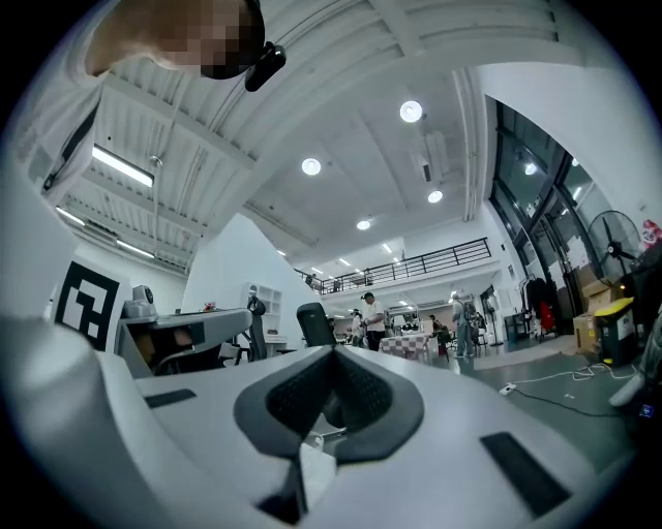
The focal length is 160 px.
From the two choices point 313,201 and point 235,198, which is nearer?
point 235,198

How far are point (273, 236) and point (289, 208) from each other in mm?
2029

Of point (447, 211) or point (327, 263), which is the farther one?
point (327, 263)

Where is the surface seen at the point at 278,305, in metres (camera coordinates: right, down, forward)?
(-1.433, 0.969, 3.843)

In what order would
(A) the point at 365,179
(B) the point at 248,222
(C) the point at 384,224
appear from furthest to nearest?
(C) the point at 384,224, (A) the point at 365,179, (B) the point at 248,222

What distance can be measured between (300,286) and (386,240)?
438.2cm

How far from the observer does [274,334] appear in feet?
11.64

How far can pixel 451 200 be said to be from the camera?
5076 millimetres

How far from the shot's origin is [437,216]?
19.163ft

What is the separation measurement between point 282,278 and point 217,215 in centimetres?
248.7

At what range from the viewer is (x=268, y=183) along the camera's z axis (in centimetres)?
494.8

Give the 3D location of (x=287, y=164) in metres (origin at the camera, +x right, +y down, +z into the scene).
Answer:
(-1.522, -3.327, 4.379)

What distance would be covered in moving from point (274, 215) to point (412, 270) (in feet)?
20.61

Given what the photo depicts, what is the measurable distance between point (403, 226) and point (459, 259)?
2675 mm

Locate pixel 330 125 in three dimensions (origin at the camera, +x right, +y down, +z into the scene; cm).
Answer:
(-10.5, -389.9, 339.0)

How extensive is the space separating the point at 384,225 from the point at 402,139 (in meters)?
3.72

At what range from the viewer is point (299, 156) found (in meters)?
4.16

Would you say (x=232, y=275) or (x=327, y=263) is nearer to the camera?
(x=232, y=275)

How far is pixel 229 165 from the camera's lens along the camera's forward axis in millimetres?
1512

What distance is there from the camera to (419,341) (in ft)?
5.29

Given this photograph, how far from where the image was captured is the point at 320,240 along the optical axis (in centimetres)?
813.0

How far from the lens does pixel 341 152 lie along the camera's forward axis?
4102mm

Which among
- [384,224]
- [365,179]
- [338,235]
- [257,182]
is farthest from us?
[338,235]
